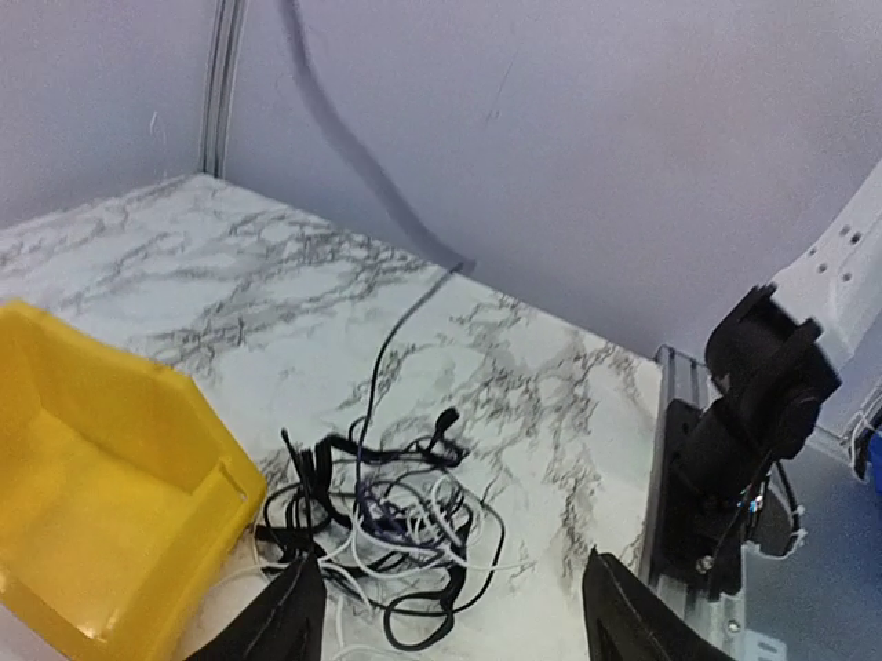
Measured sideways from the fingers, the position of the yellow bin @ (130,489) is 17.1 cm to the left.
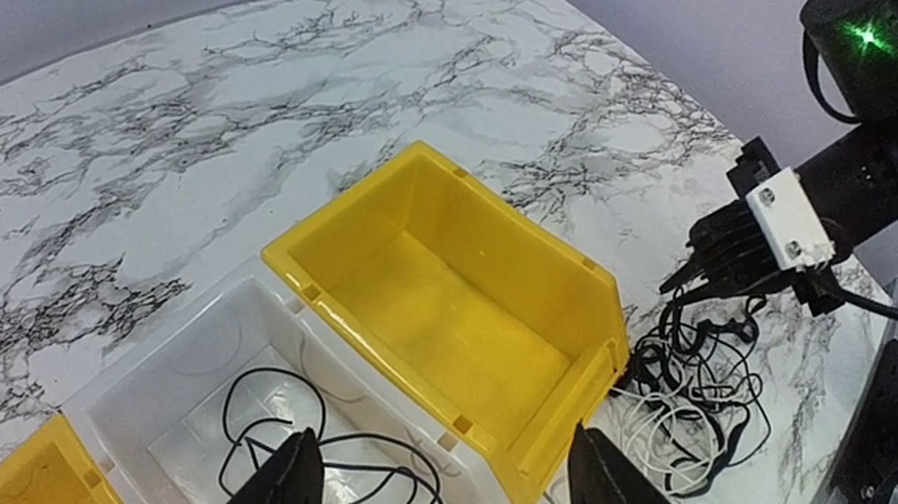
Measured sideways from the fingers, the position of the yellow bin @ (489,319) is 2.9 cm to the right.
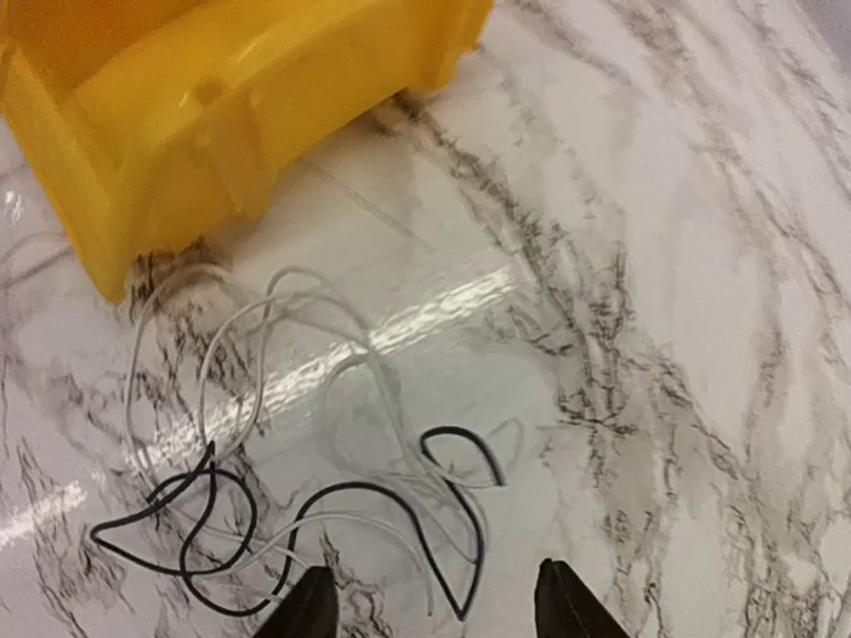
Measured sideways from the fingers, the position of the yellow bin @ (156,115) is 6.1 cm to the left.
